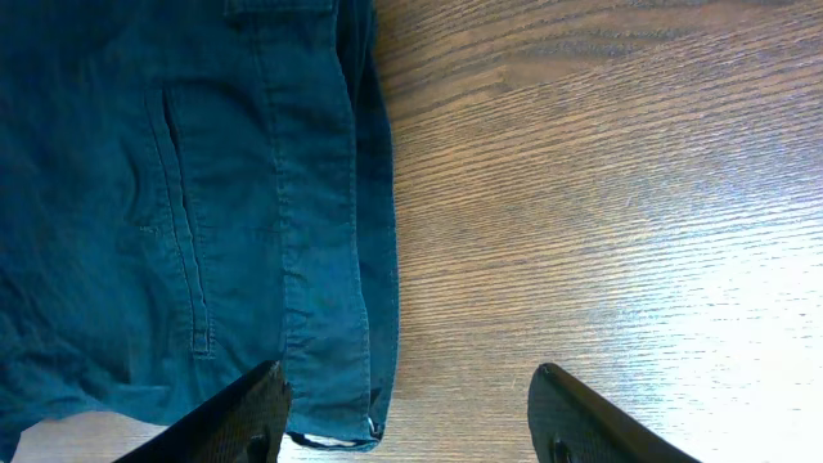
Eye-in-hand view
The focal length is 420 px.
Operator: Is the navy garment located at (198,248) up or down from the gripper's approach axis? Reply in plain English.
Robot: Go down.
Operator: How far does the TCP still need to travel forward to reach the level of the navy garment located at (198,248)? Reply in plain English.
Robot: The navy garment is 12.1 cm ahead.
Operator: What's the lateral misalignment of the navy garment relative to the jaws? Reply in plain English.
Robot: It's 11.0 cm to the left.
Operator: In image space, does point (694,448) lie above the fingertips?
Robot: No.
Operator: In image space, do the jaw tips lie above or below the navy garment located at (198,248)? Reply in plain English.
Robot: The jaw tips appear below the navy garment located at (198,248) in the photo.
